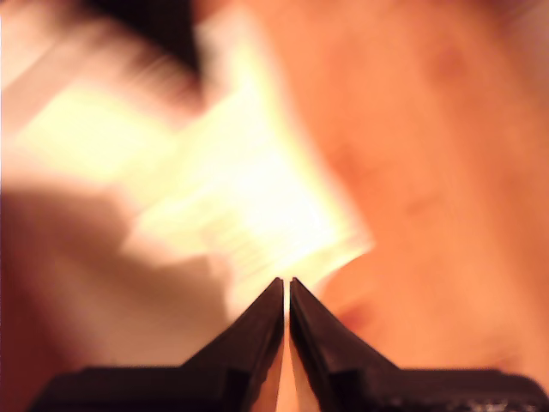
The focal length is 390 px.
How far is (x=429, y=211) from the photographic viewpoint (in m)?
0.367

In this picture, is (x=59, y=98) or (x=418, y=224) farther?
(x=418, y=224)

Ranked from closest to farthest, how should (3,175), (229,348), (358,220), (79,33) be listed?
(229,348) → (3,175) → (79,33) → (358,220)

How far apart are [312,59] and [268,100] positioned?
8.0cm

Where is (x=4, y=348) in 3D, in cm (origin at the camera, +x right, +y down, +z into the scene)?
(-13.4, 7.0, 19.0)

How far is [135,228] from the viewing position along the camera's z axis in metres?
0.240

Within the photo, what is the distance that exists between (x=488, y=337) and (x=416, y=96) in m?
0.251

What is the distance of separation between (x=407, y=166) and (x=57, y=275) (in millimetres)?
303

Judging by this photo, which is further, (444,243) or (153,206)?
(444,243)

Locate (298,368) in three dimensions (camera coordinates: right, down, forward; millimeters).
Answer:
(5, 44, 107)

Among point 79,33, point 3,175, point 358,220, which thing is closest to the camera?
point 3,175

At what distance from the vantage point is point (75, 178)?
0.770 feet

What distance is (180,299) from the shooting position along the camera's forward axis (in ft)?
0.776

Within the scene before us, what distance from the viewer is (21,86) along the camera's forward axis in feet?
0.790

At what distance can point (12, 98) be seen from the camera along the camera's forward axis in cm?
23.6

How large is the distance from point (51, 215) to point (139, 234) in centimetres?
4.8

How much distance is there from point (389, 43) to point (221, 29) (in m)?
0.207

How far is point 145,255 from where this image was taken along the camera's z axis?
0.237 meters

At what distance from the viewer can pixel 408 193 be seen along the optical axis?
364 mm

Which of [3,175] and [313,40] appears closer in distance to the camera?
[3,175]

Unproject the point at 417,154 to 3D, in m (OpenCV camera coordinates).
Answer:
(0.138, -0.052, 0.391)

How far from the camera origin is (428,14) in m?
0.507

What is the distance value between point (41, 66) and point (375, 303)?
0.932 ft
